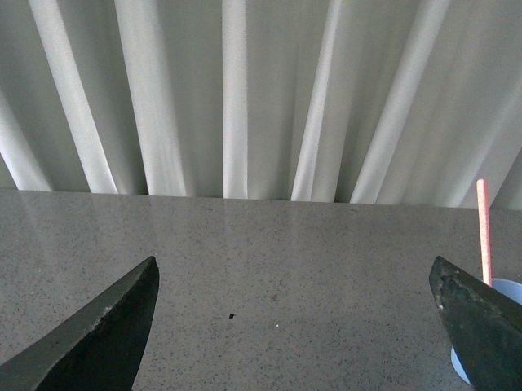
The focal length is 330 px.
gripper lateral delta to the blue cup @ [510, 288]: 247 mm to the right
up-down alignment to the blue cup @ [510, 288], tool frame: 174 mm down
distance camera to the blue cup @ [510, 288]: 330 mm
